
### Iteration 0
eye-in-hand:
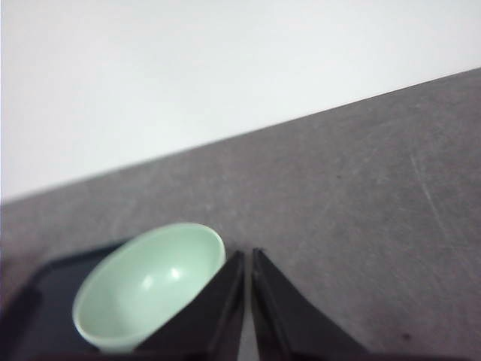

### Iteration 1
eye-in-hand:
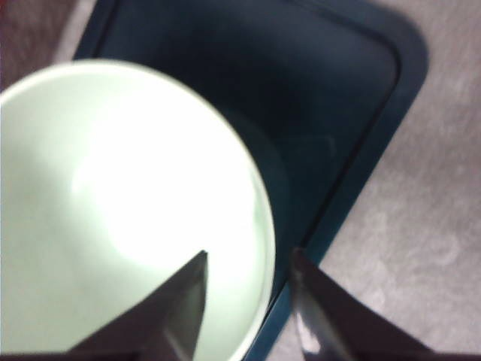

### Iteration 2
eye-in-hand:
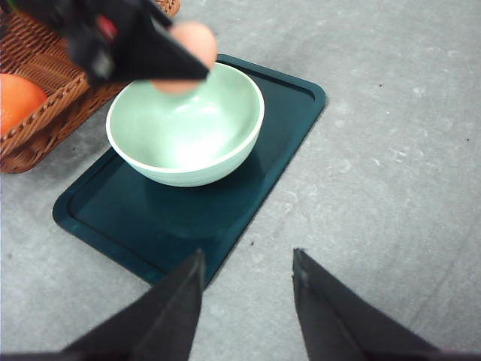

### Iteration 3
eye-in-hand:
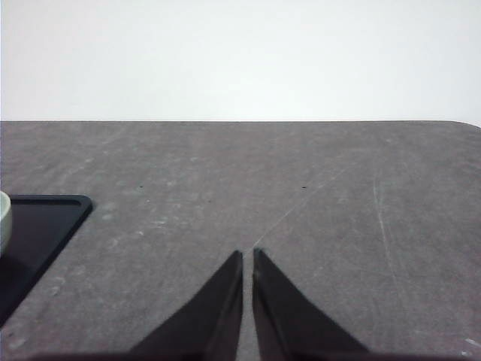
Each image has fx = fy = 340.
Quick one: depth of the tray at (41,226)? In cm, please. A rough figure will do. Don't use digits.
thirty-nine centimetres

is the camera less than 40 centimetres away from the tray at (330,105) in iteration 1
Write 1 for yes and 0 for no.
1

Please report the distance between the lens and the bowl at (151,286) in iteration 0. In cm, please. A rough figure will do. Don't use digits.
thirty-seven centimetres

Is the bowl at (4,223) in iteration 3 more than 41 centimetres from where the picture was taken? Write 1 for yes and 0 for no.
0

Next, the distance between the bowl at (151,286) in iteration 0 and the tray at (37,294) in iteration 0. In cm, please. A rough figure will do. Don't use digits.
seventeen centimetres

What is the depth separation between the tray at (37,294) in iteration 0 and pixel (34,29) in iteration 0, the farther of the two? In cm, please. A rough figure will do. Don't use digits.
twenty-three centimetres

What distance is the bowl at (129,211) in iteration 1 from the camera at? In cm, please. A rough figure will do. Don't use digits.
eighteen centimetres

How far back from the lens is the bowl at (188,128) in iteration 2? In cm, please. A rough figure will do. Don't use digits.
thirty-four centimetres

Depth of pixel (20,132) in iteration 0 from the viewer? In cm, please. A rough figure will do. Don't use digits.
seventy-four centimetres

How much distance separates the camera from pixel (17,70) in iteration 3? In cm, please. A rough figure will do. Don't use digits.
sixty-nine centimetres

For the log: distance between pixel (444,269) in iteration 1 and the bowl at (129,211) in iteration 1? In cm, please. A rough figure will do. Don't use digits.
sixteen centimetres

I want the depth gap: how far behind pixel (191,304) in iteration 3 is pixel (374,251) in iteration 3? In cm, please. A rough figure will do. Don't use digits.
twenty-seven centimetres

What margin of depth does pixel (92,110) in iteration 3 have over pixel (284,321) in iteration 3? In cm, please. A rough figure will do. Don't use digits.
sixty-five centimetres

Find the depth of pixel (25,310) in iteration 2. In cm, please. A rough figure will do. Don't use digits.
twenty-six centimetres

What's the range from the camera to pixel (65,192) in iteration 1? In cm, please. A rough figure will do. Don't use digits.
sixteen centimetres

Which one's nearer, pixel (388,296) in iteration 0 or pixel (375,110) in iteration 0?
pixel (388,296) in iteration 0

